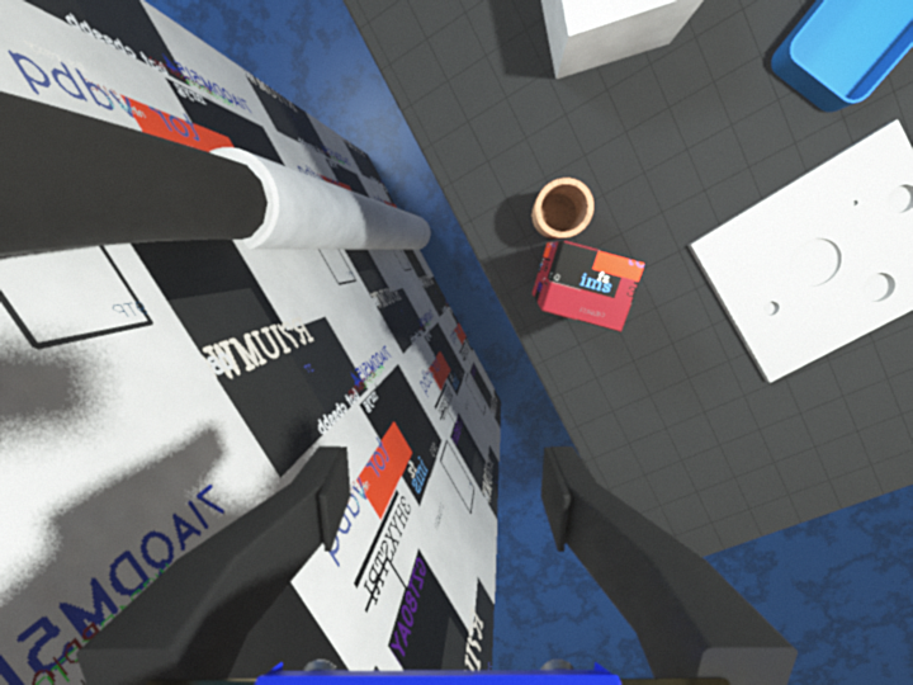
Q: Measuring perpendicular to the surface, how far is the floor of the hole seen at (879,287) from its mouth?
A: roughly 0.6 cm
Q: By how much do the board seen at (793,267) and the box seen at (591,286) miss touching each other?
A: roughly 6.8 cm
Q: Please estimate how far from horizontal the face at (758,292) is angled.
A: roughly 0 deg
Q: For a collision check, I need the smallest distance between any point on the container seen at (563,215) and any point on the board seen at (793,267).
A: roughly 9.4 cm
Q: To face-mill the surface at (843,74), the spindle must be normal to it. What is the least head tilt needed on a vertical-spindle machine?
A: roughly 0 deg
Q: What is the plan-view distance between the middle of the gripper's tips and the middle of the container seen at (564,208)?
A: roughly 11.4 cm
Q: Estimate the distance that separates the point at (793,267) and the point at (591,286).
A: roughly 21.4 cm
